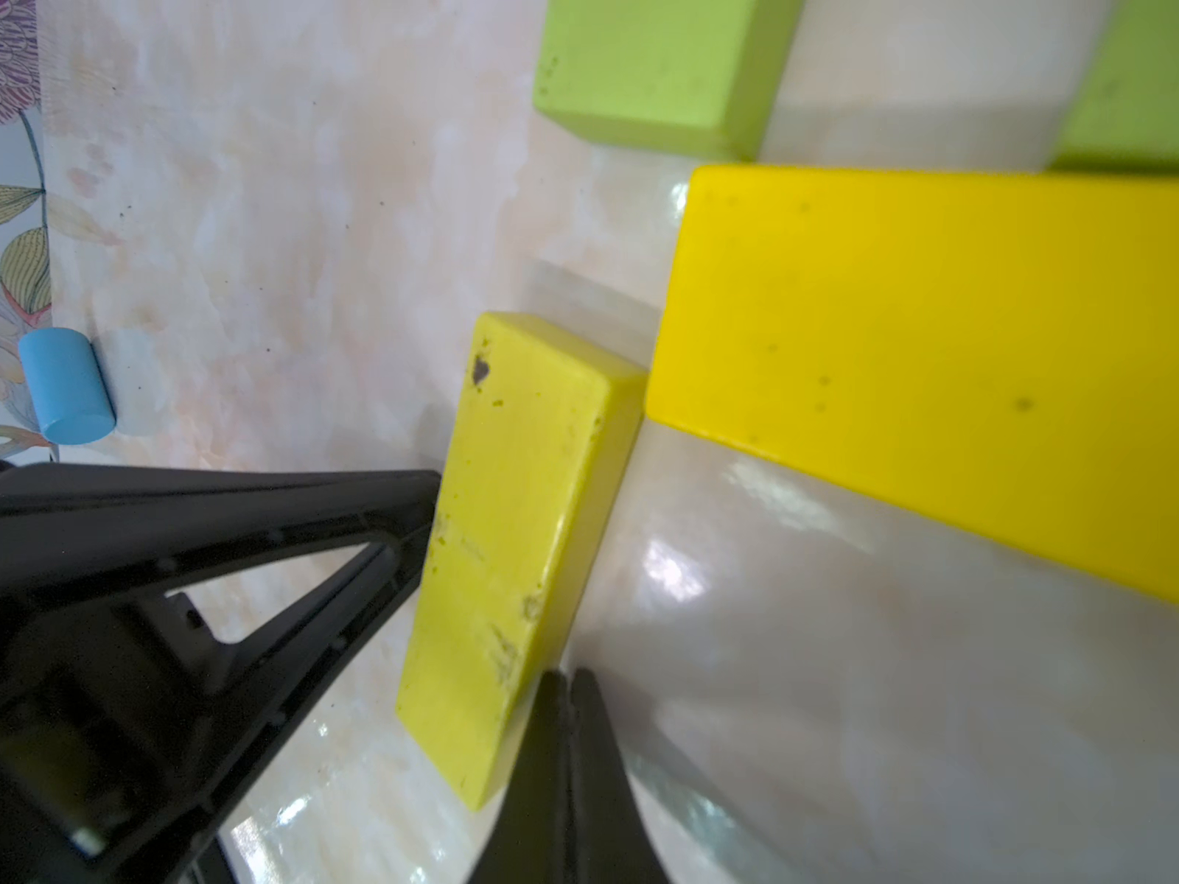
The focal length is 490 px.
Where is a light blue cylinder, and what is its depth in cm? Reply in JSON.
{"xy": [69, 397], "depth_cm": 26.5}
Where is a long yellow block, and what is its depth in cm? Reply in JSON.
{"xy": [1012, 351], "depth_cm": 4.3}
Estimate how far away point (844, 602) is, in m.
0.067
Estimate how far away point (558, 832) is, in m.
0.062
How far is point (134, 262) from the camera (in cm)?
22.8
